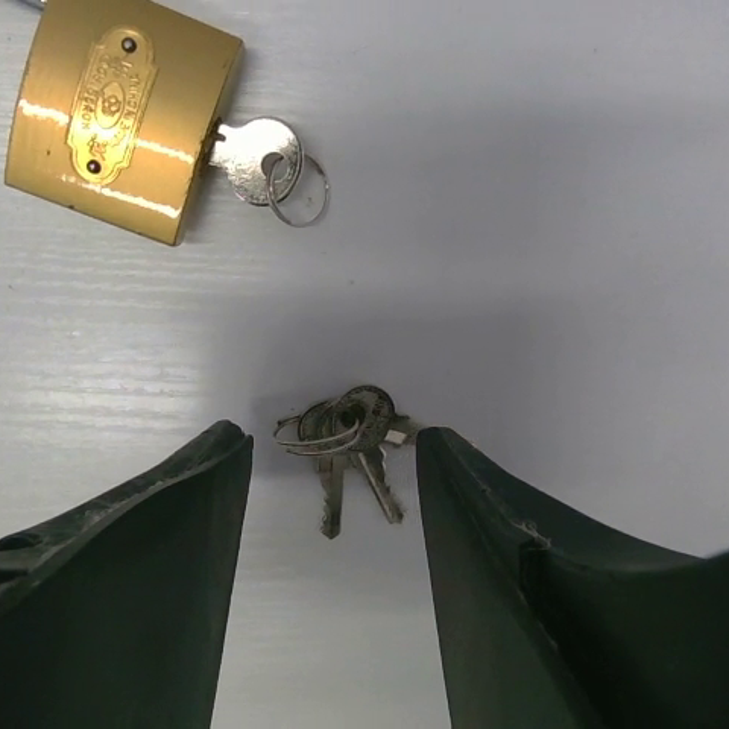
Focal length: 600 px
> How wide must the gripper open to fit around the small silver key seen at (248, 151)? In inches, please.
0.8 inches
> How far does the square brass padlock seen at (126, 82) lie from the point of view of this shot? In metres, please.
0.126 metres
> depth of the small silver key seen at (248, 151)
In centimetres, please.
14.0 centimetres
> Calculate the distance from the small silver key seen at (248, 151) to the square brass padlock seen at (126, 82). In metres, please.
0.029 metres
